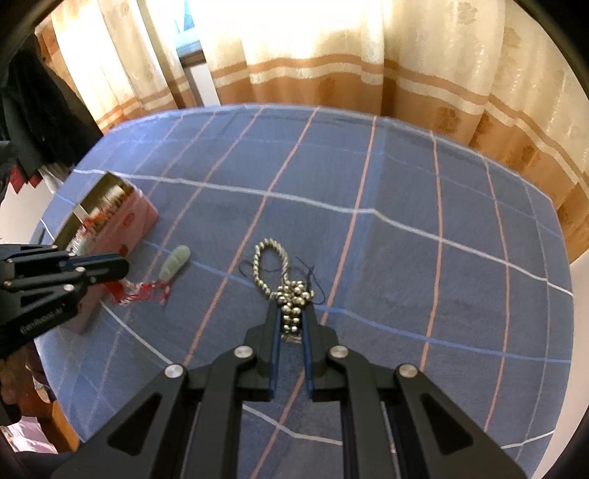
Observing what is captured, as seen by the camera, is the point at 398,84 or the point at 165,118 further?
the point at 398,84

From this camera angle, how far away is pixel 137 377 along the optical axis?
0.151m

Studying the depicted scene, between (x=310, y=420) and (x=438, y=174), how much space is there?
10.96 inches

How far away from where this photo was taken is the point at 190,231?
220 millimetres

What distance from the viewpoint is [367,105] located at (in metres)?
0.530

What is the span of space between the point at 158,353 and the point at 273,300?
13.2 cm

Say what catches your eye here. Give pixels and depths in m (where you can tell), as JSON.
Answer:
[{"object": "blue checked counter", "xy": [405, 206], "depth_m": 0.197}, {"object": "bunched silver bead strand", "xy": [270, 263]}]

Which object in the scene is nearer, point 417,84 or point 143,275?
point 143,275

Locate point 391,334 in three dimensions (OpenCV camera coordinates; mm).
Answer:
(76, 62, 147)

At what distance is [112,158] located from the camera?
36.3 centimetres

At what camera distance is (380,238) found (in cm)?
18.5

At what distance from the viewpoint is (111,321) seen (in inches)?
7.13

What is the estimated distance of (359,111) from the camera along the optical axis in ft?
1.901

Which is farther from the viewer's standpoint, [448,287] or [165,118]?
[165,118]

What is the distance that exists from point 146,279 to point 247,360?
7.24 inches

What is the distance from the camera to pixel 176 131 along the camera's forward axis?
0.343 m

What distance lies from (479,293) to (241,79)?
84.0 centimetres

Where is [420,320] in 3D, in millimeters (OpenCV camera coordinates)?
(103, 53, 148)
